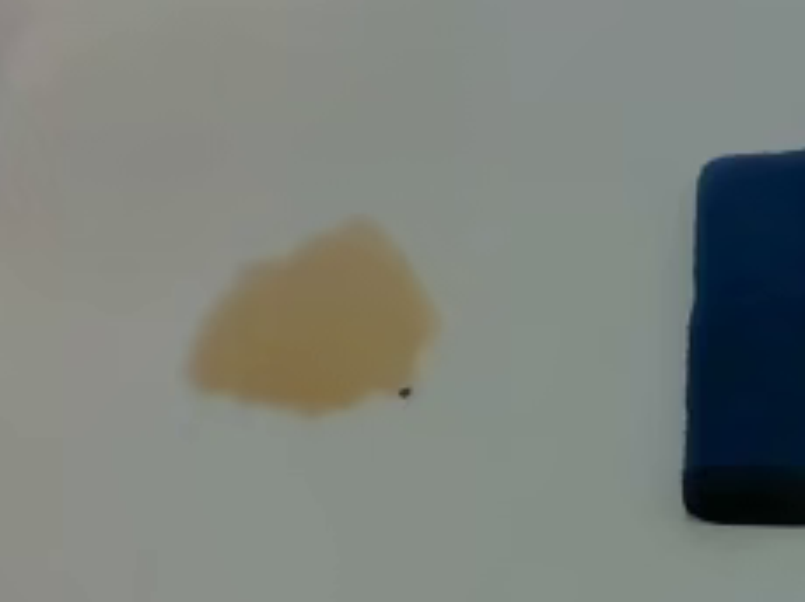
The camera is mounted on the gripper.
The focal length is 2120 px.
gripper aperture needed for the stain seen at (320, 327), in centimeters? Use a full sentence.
A grasp on the stain seen at (320, 327) requires a jaw opening of about 6.9 centimeters.
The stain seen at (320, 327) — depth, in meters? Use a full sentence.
The stain seen at (320, 327) is at a depth of 0.614 meters.
